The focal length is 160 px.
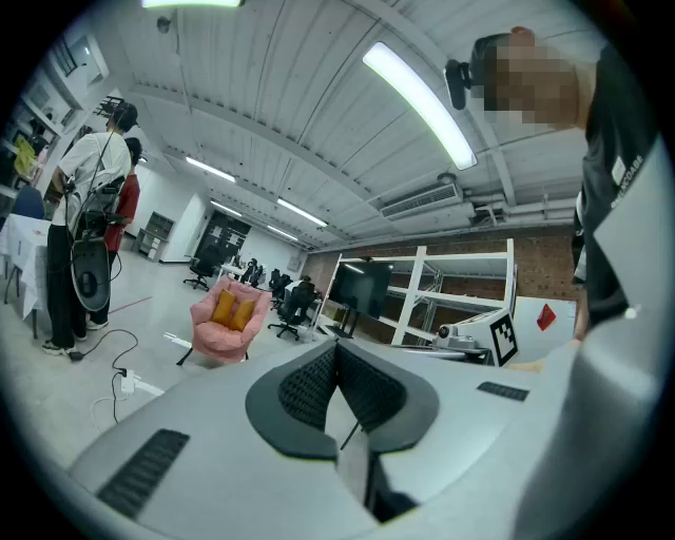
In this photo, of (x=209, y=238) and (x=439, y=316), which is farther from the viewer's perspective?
(x=209, y=238)

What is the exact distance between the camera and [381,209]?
100.29 inches

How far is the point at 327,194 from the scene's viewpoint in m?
3.011

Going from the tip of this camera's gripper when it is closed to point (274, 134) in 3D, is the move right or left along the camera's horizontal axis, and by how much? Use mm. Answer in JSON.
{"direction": "left", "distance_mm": 842}

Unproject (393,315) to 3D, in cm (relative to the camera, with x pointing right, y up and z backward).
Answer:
(93.5, -84.5, -240.7)

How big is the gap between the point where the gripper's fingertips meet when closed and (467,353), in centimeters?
15.0

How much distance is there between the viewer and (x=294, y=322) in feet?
9.060

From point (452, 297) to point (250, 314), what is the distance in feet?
6.370

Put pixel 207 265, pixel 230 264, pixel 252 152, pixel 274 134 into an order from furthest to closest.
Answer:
pixel 230 264 > pixel 207 265 > pixel 252 152 > pixel 274 134

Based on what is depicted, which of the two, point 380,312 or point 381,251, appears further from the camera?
point 381,251

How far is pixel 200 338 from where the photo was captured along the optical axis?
3.174 feet

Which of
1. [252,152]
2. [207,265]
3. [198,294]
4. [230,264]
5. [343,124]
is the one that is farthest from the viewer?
[230,264]

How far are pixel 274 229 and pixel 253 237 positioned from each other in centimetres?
74.7

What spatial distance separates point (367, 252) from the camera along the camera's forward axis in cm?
378.2

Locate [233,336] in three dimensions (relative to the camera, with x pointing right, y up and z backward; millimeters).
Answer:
(-859, -616, -1125)

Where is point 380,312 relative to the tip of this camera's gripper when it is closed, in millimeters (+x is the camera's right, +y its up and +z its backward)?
(492, -502, -1603)

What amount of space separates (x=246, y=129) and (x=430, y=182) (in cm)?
258.4

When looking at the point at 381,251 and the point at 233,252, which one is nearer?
the point at 381,251

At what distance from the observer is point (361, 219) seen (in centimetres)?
352.6

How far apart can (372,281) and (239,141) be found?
10.102ft

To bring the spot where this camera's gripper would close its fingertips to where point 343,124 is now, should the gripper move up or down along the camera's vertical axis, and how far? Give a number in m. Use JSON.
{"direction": "up", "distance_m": 1.635}

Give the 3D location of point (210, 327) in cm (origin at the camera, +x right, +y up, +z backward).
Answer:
(-106.9, -54.4, -108.7)

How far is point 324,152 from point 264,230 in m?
3.803

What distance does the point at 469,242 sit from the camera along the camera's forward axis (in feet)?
5.968

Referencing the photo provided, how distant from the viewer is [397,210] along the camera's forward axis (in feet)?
7.494

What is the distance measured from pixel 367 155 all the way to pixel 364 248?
7.946 feet

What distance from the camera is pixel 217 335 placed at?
106.0 centimetres
